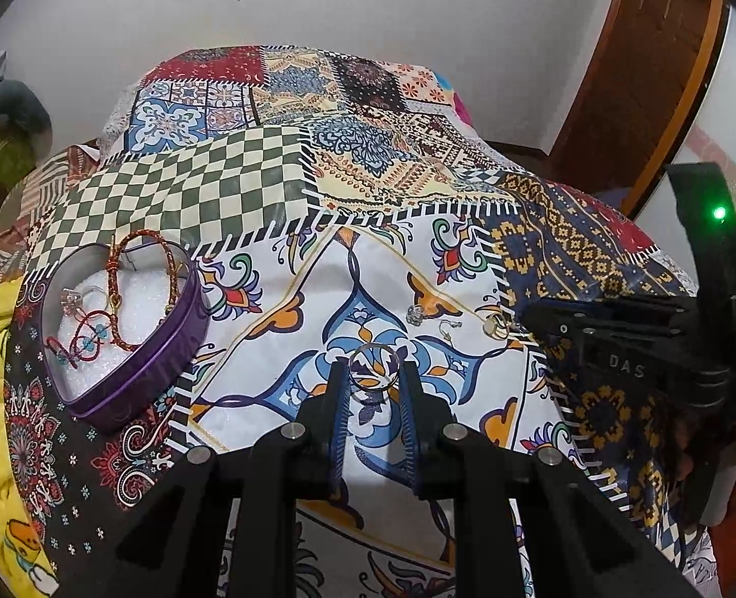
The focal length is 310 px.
* **camera-to-point at [417, 406] distance:** 9.5cm
* **depth margin the point at [436, 52] over the point at [436, 204]:** 95.8cm
* **depth at the thin hook earring near [446, 328]:** 17.9cm
* **measured depth of the point at [456, 445]:** 7.3cm
* **the patchwork cloth near [283, 180] distance from viewpoint:** 18.6cm
